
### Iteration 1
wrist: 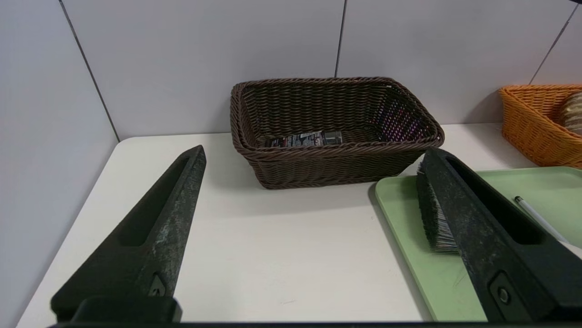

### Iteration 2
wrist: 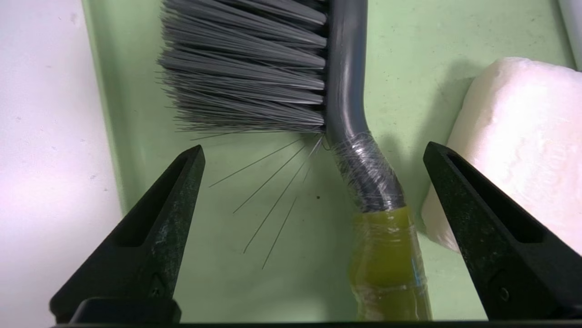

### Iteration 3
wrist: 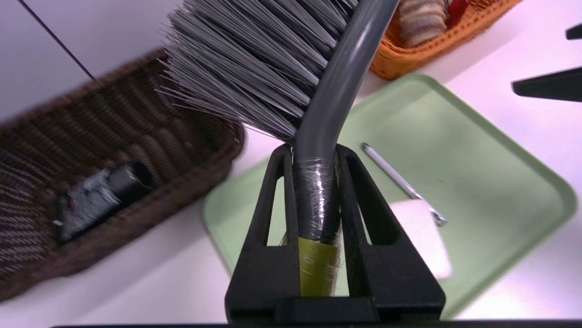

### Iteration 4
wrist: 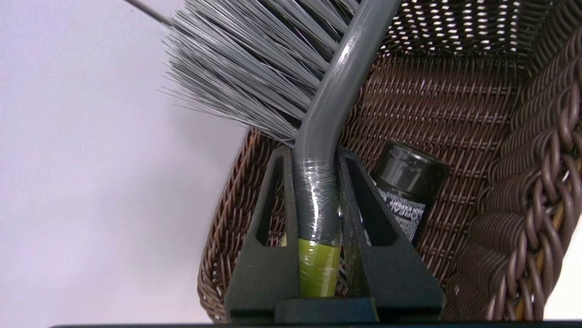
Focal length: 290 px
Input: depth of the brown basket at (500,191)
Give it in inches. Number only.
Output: 6.8
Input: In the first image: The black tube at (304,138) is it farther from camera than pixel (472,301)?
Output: yep
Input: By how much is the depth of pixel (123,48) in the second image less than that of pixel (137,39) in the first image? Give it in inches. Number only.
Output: 11.5
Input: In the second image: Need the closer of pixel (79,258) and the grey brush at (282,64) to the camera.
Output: grey brush at (282,64)
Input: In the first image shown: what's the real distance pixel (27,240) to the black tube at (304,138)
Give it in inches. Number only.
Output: 16.0
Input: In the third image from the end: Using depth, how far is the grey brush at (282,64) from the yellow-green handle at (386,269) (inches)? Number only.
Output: 3.3
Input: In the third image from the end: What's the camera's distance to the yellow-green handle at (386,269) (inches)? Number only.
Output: 3.8
